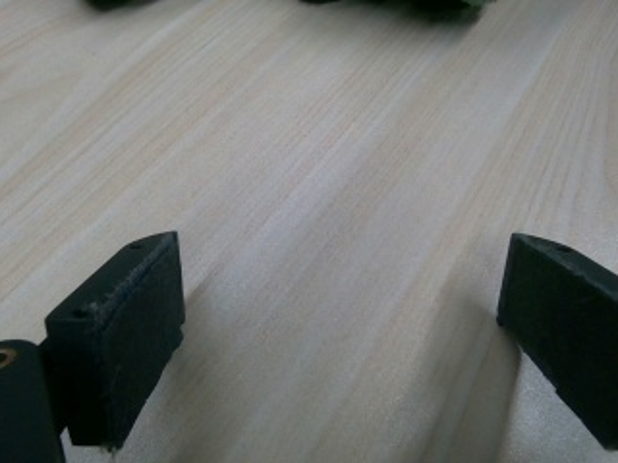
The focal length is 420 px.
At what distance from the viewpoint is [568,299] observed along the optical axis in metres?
0.071

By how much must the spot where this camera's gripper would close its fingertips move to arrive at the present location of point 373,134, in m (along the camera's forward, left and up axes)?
(0.018, -0.012, 0.038)

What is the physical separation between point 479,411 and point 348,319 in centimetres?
3.6

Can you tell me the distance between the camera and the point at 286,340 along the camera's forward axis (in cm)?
10.1

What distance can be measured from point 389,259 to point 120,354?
7.0 cm

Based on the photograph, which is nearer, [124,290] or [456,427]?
[124,290]

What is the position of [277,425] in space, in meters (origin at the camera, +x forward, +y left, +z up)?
(0.092, 0.007, -0.043)

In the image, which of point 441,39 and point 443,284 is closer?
point 443,284

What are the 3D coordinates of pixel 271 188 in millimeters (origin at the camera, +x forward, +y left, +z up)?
(122, 11, 13)

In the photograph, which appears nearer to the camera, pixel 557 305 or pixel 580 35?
pixel 557 305

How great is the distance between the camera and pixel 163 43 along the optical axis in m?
0.151

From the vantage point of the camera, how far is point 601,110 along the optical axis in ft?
0.452

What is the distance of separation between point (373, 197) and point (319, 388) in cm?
5.4

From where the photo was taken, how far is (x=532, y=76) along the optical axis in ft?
0.476

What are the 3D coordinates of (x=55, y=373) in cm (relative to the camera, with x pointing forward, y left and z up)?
(5.9, 3.6, -2.0)

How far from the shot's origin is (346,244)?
0.113 meters

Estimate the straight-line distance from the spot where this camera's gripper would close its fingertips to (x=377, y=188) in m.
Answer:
0.025

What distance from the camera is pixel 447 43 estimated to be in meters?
0.153

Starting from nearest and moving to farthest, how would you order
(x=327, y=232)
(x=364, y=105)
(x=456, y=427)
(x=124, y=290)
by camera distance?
1. (x=124, y=290)
2. (x=456, y=427)
3. (x=327, y=232)
4. (x=364, y=105)

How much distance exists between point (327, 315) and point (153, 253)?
0.046 metres

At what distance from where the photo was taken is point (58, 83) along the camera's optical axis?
0.141 metres

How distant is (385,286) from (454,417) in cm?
3.4

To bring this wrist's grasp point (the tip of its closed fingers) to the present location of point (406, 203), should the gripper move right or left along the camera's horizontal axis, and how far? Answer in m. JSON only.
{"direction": "right", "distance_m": 0.019}

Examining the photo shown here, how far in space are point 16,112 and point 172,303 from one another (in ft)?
0.326

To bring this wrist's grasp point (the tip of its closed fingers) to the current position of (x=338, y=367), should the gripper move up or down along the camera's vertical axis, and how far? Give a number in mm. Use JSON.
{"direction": "down", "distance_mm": 24}

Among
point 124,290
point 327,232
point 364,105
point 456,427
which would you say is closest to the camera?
point 124,290

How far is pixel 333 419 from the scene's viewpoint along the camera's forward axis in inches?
3.65
